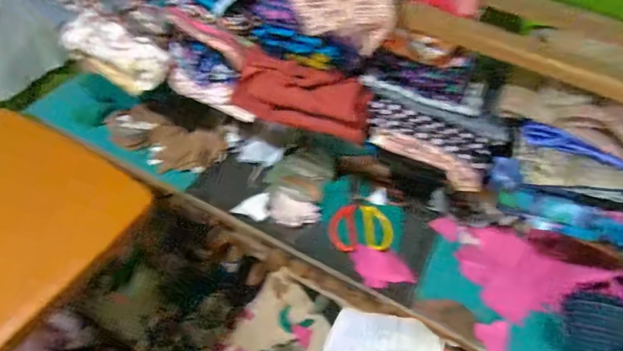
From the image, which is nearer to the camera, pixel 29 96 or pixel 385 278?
pixel 385 278

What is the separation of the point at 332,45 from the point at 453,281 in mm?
547

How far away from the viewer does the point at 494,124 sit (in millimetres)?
591

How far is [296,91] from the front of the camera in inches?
24.98

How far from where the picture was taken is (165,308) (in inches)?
51.38

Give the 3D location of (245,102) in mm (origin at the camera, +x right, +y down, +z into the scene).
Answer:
(-112, -123, 672)

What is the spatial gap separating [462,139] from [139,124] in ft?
2.545

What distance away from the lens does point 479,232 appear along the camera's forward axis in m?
0.894

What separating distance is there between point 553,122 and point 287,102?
1.277 ft

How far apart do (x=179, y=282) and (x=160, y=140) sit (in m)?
0.545

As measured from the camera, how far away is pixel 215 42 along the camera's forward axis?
682mm

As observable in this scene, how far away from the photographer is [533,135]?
0.567 metres

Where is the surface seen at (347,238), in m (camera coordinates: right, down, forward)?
(0.075, 0.132, 0.838)

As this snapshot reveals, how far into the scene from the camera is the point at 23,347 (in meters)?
1.075

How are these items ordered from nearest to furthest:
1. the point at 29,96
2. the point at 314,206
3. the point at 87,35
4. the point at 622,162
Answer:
the point at 622,162
the point at 87,35
the point at 314,206
the point at 29,96

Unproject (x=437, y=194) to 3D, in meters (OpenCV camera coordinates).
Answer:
(0.299, 0.044, 0.946)

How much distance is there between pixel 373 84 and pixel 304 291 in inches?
37.47

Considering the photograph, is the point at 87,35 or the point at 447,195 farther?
the point at 447,195

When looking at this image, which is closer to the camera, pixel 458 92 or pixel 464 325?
pixel 458 92

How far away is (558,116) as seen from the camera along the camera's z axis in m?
0.543

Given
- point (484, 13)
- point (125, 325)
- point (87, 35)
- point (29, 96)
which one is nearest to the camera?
point (484, 13)

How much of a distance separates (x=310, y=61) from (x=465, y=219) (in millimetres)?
554

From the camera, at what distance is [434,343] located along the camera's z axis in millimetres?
476
